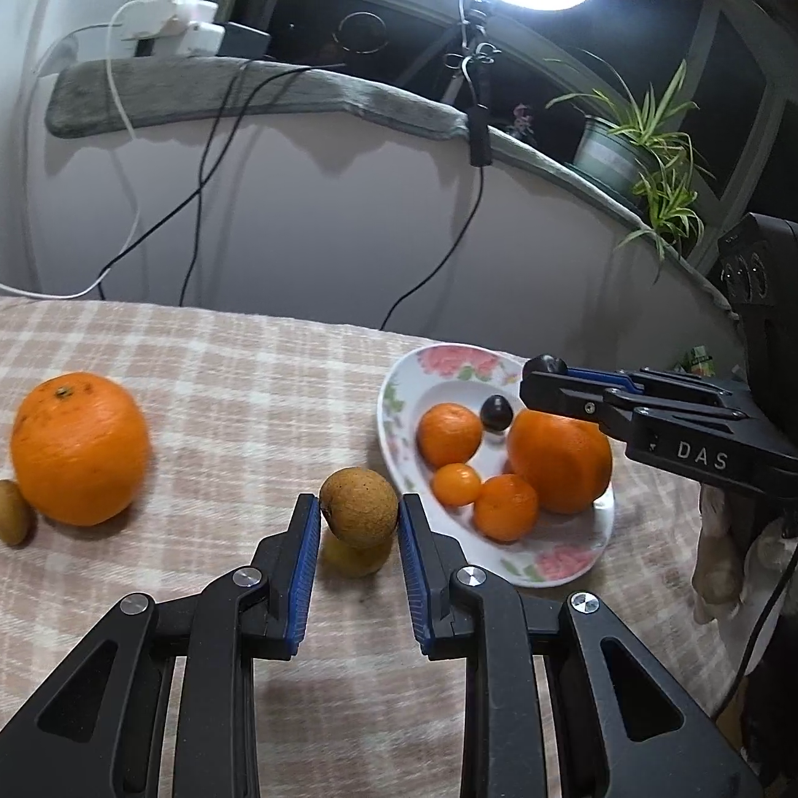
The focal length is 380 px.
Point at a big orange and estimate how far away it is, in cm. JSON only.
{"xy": [81, 450], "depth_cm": 12.1}
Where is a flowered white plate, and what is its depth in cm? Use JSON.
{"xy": [562, 547], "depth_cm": 18.9}
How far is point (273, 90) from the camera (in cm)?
24.9
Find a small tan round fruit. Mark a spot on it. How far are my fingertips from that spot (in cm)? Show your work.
Where the fingertips would meet: at (358, 506), depth ≈ 13.1 cm
Small tan round fruit: at (358, 499), depth ≈ 11.2 cm
Forward = object depth − fingertip depth = 11.2 − 13.1 = -1.9 cm
Right of the fingertips ≈ 0.0 cm
Down from the fingertips ≈ -0.7 cm
Straight-line distance = √(forward² + right² + down²) = √((-1.9)² + 0.0² + (-0.7)²) = 2.0 cm
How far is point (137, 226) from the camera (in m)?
0.329
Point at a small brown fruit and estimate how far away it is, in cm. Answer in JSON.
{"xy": [347, 561], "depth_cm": 16.0}
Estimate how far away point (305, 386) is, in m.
0.246
